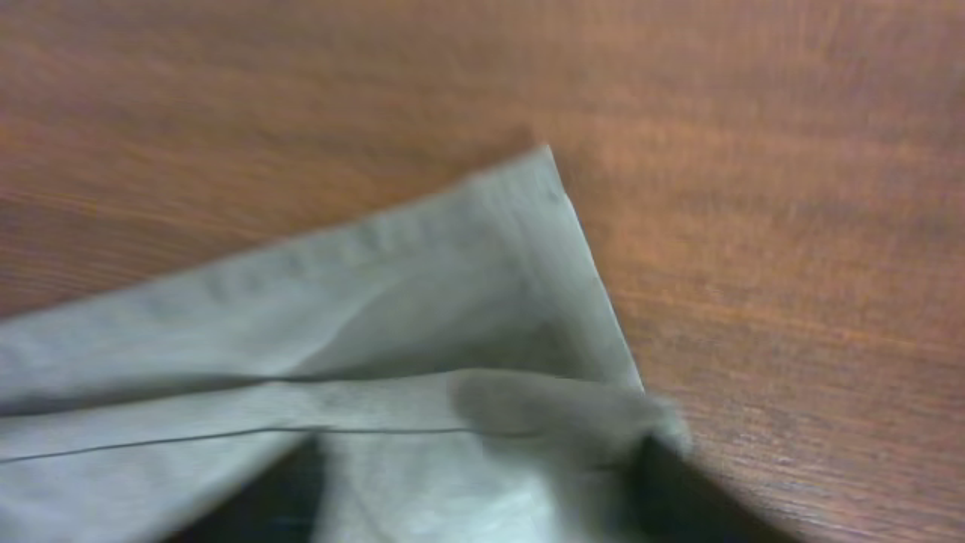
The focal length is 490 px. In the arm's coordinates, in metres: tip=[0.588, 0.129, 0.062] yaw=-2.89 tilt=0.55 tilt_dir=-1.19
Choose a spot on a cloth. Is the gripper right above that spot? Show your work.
Cloth: at (407, 337)
Spot straight below the gripper: (496, 397)
Error right in the image ≈ -0.032 m
Error up in the image ≈ 0.021 m
Image right, in the arm's axes = (cos(yaw), sin(yaw)) = (cos(-2.89), sin(-2.89)) = (-0.969, -0.249)
Image up, in the arm's axes = (-sin(yaw), cos(yaw)) = (0.249, -0.969)
Move = error right × image right + error up × image up = -0.032 × (-0.969, -0.249) + 0.021 × (0.249, -0.969) = (0.036, -0.012) m
New position = tip + move = (0.588, 0.129) + (0.036, -0.012) = (0.624, 0.117) m
Length of the move = √(0.036² + (-0.012)²) = 0.038 m
Lined up (within 0.02 m)? 0.038 ≥ 0.02, so no
